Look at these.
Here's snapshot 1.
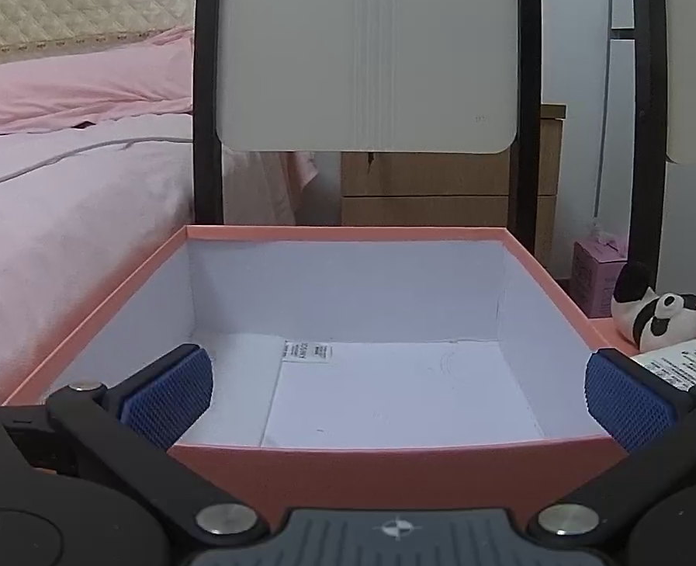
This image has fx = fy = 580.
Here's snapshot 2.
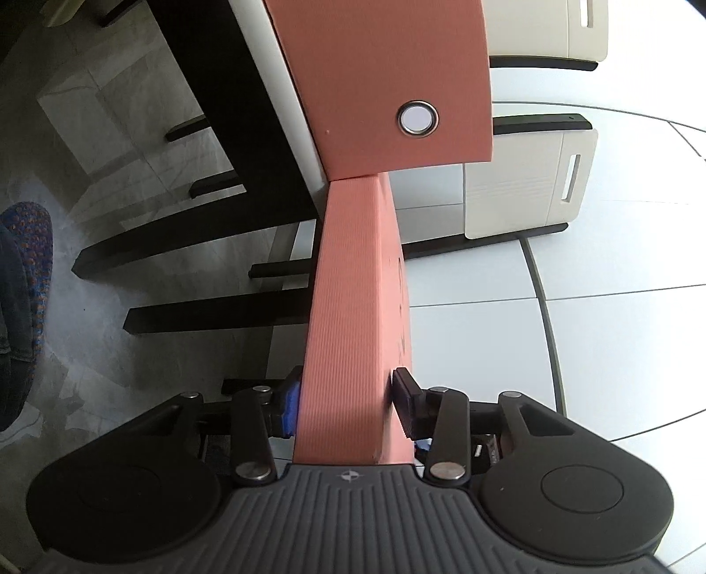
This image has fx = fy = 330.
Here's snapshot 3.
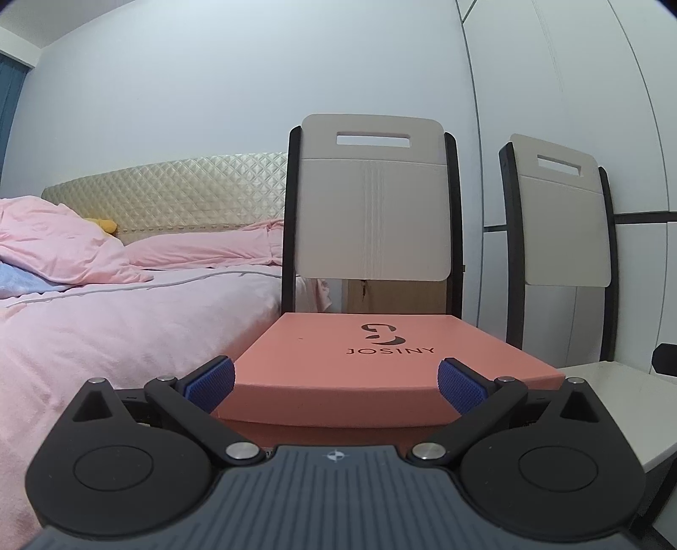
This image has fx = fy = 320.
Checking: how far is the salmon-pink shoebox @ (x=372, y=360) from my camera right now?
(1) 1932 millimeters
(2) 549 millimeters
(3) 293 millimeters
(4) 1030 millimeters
(3)
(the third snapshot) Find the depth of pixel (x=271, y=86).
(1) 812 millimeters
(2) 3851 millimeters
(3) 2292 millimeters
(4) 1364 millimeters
(4)
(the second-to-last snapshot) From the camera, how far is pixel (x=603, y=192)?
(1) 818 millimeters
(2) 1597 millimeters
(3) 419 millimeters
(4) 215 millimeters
(1)
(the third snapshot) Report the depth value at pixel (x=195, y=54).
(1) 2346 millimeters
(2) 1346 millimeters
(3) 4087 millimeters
(2)
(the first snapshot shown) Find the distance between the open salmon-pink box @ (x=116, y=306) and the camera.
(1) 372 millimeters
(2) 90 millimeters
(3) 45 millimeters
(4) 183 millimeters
(1)
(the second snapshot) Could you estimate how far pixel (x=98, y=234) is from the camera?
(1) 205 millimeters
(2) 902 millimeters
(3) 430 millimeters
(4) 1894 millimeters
(3)
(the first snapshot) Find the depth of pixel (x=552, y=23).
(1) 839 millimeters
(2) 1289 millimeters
(2)
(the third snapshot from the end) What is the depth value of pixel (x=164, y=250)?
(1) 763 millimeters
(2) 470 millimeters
(2)
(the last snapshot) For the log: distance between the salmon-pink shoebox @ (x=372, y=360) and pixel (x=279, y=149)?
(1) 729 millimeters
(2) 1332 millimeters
(2)
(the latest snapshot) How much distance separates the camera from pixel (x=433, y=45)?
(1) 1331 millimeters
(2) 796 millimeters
(1)
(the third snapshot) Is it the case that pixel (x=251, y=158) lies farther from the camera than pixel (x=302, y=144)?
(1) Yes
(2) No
(1)
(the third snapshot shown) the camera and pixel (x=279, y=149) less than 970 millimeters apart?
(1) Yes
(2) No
(2)
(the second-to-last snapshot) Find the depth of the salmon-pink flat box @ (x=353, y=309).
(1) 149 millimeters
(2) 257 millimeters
(1)
